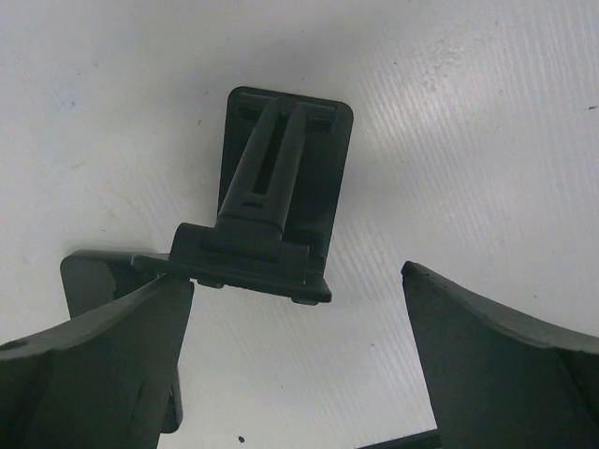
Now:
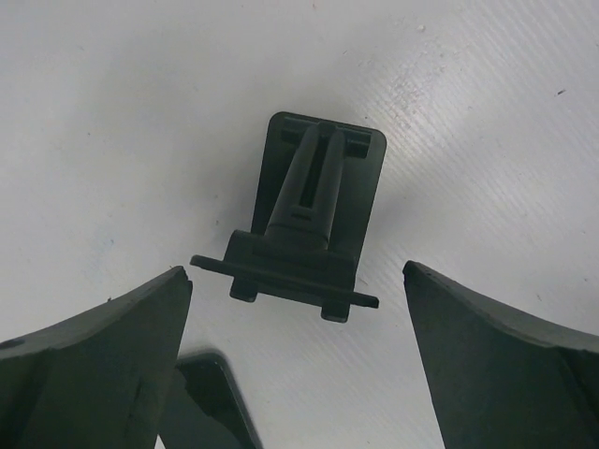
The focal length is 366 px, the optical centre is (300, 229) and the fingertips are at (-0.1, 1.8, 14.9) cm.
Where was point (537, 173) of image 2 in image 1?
[535, 182]
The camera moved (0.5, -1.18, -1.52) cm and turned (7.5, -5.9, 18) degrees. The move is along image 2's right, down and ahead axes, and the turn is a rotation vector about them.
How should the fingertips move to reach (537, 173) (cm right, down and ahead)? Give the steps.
Match in image 1: (535, 182)
Lens distortion: small
Without the rotation = (535, 182) rotated by (-7.5, 5.9, -18) degrees = (565, 148)
Disparity in x = 565 − 537 = 28 px
Pixels from centre = 565 − 300 = 265 px
Depth = (focal length × move right − pixels from centre × move ahead) / disparity = (366 × 0.5 − 265 × (-1.52)) / 28 = (183 − (-402.8)) / 28 = 585.8 / 28 = 20.9 cm
Right of the camera ≈ 13.7 cm
Down from the camera ≈ -3.2 cm
Offset = (right, down, depth) − fingertips = (13.7, -3.2, 20.9) − (-0.1, 1.8, 14.9) = (13.8, -5.0, 6.0) cm
Would closing now pinch that exact spot? no
